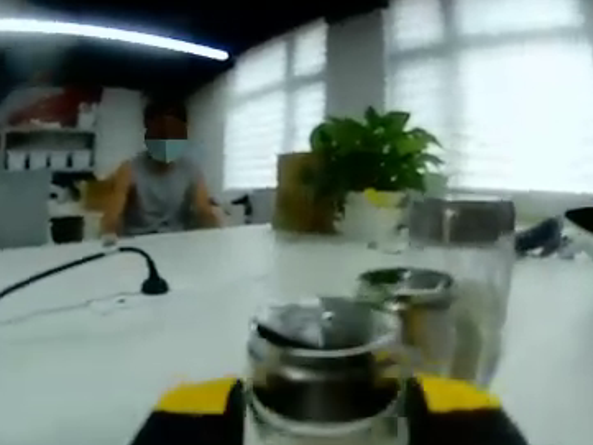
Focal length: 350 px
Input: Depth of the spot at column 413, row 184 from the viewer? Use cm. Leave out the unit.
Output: 92.2
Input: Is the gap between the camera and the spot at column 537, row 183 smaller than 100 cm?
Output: no
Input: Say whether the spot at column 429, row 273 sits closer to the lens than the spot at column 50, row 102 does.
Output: yes
